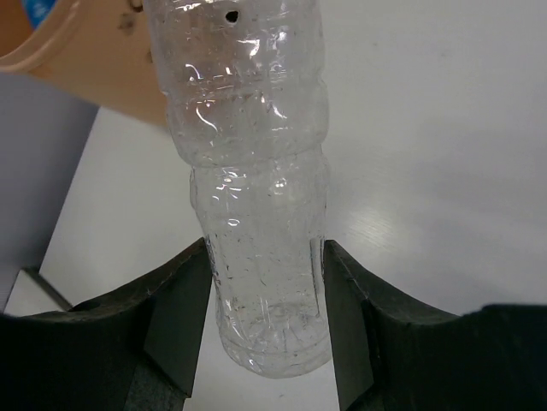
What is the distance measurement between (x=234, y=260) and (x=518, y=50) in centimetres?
36.8

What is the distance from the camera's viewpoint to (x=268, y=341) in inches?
5.69

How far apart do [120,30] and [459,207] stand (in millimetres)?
388

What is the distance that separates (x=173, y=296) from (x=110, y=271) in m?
0.545

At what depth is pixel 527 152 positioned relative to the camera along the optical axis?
0.318 m

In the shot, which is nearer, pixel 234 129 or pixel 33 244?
pixel 234 129

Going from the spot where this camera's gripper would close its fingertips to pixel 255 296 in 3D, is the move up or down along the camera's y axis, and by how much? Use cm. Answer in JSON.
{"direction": "down", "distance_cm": 2.1}

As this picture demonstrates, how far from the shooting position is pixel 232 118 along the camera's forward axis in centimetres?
12.9

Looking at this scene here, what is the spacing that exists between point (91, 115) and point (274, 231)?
0.693m

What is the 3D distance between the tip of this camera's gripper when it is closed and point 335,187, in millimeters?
266

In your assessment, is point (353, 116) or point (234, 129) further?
point (353, 116)

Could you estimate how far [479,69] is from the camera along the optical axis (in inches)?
13.67

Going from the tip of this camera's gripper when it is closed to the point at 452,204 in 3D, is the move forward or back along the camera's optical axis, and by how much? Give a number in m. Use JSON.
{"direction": "forward", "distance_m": 0.193}

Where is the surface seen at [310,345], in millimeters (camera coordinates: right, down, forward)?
(13, 62, 146)

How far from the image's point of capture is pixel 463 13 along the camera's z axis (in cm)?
36.1

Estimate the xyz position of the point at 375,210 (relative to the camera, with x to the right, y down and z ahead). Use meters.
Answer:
(0.106, 0.008, 0.377)

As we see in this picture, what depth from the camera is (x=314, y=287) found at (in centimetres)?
15.0

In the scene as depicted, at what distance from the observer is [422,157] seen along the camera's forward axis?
0.362 meters

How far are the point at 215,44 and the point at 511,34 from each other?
35.5 centimetres

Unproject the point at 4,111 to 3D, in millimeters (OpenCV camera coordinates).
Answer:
(-473, -156, 568)

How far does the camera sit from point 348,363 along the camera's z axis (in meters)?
0.092

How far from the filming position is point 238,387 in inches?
16.77

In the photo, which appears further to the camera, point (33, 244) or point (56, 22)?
point (33, 244)

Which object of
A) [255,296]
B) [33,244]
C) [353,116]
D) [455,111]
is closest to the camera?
[255,296]

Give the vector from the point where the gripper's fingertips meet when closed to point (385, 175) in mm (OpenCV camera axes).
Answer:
(123, -50, 228)

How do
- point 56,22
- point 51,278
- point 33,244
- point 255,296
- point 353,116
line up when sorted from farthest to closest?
point 33,244 > point 51,278 > point 353,116 > point 56,22 > point 255,296

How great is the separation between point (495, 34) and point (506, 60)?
0.104ft
